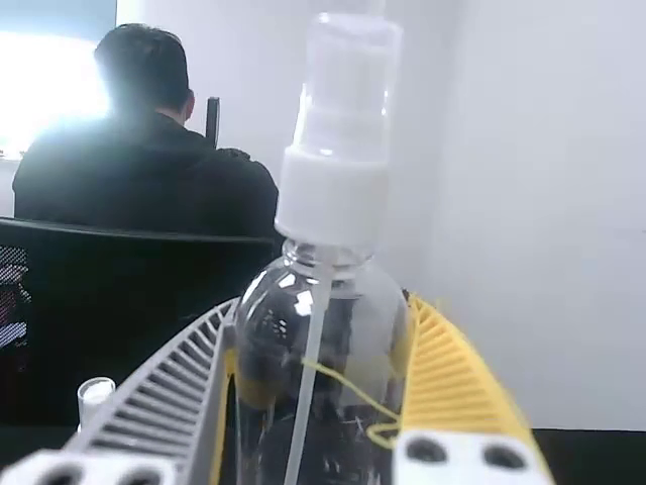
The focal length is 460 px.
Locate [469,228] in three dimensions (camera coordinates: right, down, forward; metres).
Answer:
(0.445, -0.022, 1.297)

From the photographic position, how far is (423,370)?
0.318 feet

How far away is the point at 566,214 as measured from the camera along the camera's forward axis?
3.318 feet

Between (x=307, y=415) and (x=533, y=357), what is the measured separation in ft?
3.67

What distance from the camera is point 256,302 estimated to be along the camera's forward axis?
0.11 meters

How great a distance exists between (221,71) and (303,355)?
1.80 m

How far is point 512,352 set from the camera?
1.13m

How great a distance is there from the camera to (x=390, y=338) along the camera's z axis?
0.352 ft

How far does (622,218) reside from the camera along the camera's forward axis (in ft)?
2.95

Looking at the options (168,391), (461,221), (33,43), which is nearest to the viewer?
(168,391)

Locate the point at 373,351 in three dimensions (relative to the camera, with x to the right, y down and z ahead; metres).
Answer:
(0.014, 0.026, 0.105)

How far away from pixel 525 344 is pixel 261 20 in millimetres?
1405

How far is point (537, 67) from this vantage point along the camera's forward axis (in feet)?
3.66

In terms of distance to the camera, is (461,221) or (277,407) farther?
(461,221)

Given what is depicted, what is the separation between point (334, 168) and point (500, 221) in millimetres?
1196

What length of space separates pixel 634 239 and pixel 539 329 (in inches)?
11.47

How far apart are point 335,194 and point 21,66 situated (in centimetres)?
254.1

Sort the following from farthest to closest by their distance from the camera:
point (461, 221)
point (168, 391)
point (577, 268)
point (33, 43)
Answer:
point (33, 43) → point (461, 221) → point (577, 268) → point (168, 391)

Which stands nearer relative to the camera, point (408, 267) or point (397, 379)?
point (397, 379)

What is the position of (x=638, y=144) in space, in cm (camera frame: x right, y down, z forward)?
(62.5, -17.5, 87.9)

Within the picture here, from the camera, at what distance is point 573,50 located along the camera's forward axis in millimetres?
1025

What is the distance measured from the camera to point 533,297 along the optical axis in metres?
1.08

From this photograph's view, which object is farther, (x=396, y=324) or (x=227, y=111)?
(x=227, y=111)
